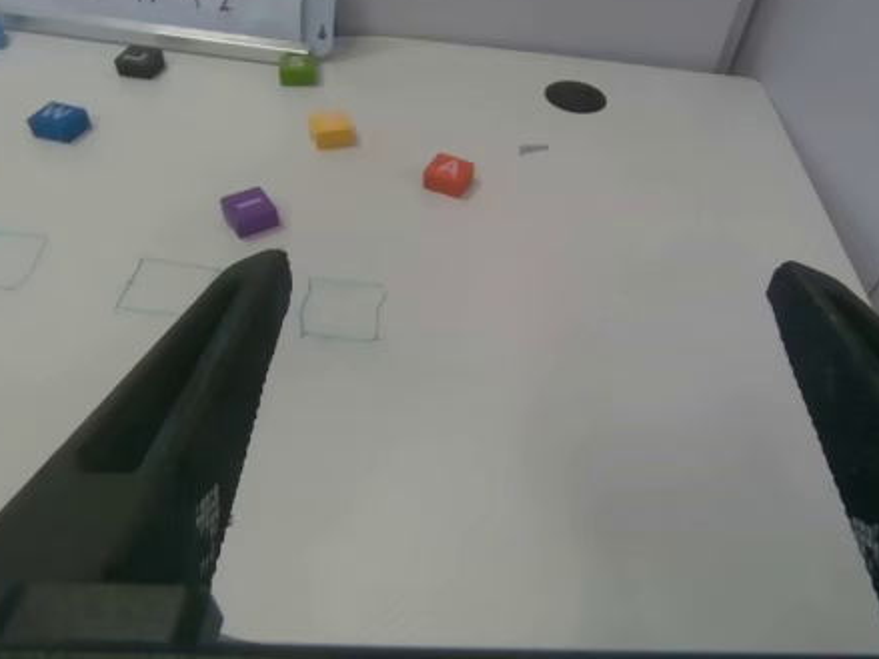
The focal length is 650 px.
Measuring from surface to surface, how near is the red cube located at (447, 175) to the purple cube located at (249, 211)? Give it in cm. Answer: 11.1 centimeters
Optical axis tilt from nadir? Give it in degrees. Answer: 41°
